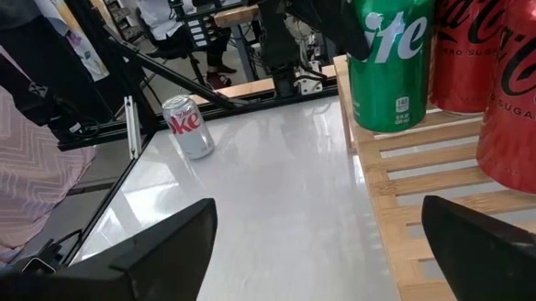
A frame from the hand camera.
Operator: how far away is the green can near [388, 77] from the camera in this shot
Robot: Somewhere near 22.6cm.
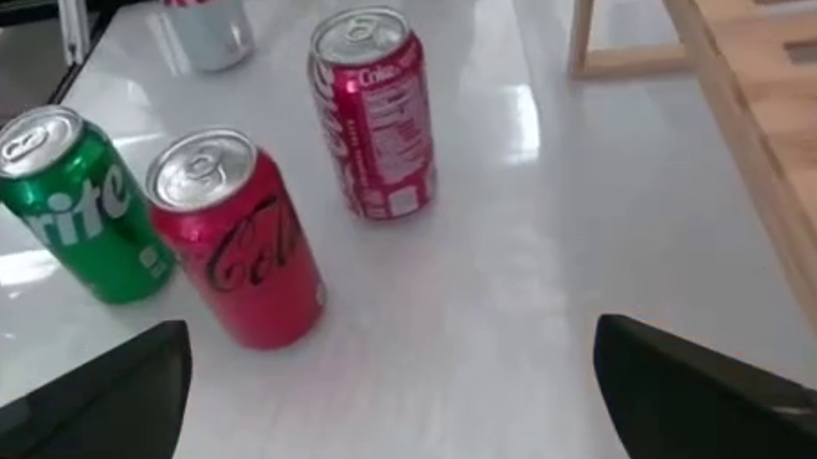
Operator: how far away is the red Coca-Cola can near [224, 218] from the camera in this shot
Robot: Somewhere near 25.8cm.
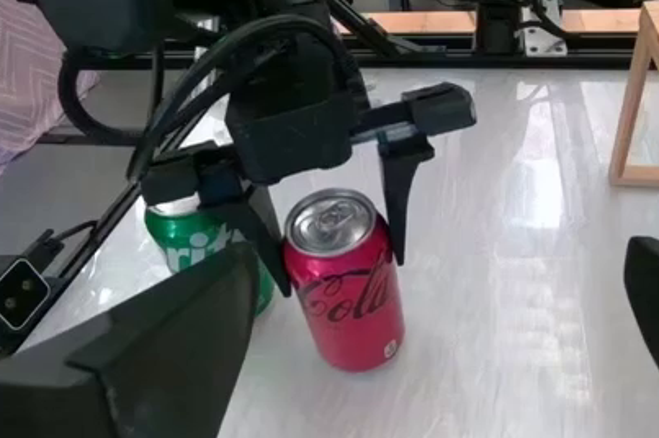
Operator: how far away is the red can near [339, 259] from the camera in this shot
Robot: Somewhere near 28.7cm.
